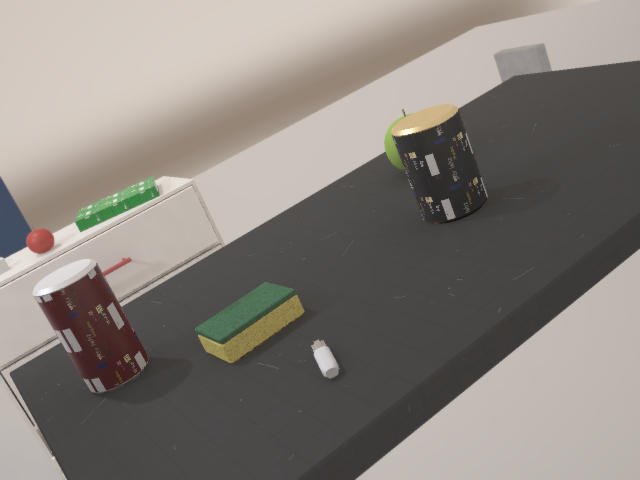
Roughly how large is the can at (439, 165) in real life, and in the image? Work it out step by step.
Real size ≈ 12.3 cm
Edge pixels: (421, 110), (458, 219)
Size in the image = sqrt((458 - 421)^2 + (219 - 110)^2) = 115 px
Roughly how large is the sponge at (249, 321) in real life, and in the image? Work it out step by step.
Real size ≈ 10.4 cm
Edge pixels: (206, 351), (295, 291)
Size in the image = sqrt((295 - 206)^2 + (351 - 291)^2) = 107 px
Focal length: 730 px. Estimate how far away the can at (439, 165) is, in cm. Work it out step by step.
Depth = focal length * real size / size in the image = 730 * 12.3 / 115 = 78.1 cm
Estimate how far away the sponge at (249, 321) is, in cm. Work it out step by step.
Depth = focal length * real size / size in the image = 730 * 10.4 / 107 = 71.0 cm
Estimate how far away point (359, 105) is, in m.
5.486
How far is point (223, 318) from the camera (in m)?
0.705
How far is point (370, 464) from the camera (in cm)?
51.0
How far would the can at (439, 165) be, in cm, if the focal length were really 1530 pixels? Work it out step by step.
Depth = focal length * real size / size in the image = 1530 * 12.3 / 115 = 163.6 cm
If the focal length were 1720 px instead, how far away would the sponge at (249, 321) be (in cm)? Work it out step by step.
Depth = focal length * real size / size in the image = 1720 * 10.4 / 107 = 167.2 cm
